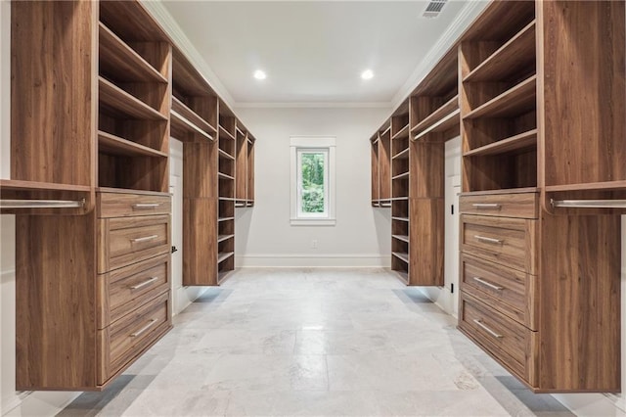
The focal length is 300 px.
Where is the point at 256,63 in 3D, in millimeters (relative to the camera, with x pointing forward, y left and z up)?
(3799, 708, 1828)

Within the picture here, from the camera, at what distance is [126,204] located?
158 cm

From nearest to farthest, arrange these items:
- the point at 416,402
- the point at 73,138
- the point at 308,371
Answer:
the point at 73,138 → the point at 416,402 → the point at 308,371

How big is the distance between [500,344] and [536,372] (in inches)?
8.8

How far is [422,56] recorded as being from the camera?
362 centimetres

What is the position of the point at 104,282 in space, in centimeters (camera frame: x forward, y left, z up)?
(140, 97, -34)

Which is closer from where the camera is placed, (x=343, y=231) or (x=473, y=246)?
(x=473, y=246)

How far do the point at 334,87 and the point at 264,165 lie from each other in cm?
176

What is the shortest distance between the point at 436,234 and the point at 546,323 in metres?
1.93

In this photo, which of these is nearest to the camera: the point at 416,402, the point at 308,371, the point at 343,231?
the point at 416,402

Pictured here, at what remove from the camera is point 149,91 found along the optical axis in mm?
2057

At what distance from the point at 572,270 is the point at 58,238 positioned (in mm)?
2337

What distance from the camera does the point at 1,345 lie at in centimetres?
137

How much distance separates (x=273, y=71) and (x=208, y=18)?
4.13 feet

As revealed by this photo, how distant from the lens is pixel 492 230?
165 centimetres

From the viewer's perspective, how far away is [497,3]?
1599 mm

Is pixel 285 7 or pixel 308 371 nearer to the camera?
pixel 308 371

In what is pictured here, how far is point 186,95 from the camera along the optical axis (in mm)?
3076

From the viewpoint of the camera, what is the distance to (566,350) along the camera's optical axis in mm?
1357

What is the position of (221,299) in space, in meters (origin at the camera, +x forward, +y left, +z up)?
(3.56, 1.08, -1.07)

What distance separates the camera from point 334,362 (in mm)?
2105

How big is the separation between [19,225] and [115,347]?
725 mm

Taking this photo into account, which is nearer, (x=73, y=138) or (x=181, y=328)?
(x=73, y=138)
